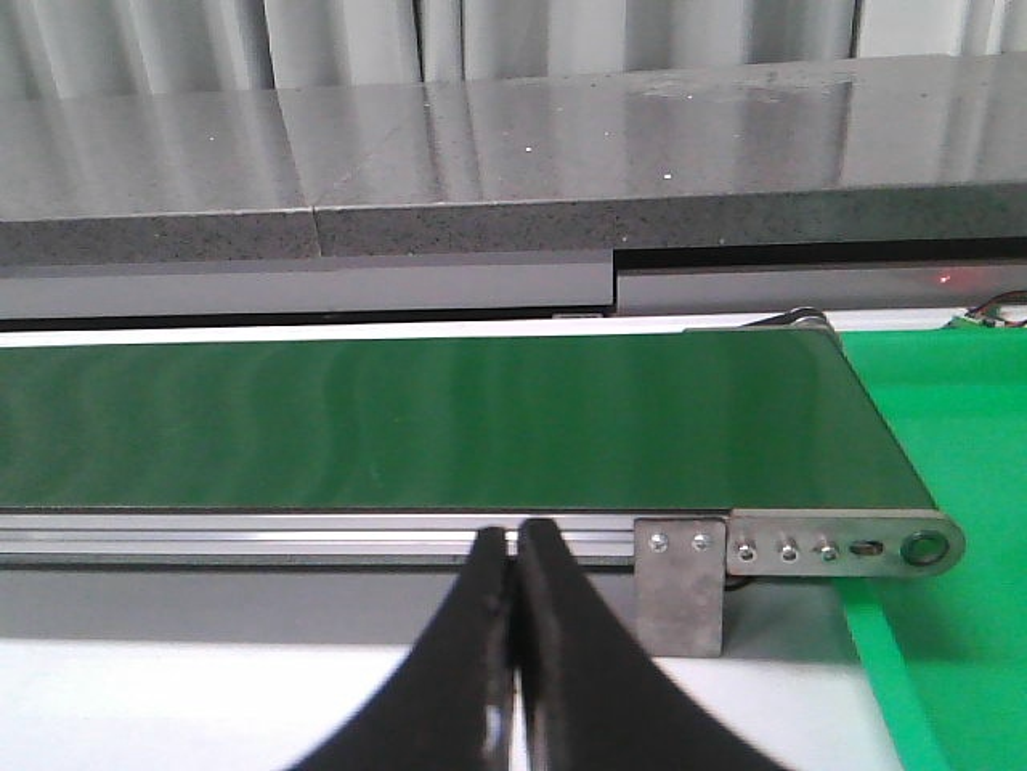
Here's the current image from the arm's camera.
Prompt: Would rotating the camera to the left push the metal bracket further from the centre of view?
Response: yes

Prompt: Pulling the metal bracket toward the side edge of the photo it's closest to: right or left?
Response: right

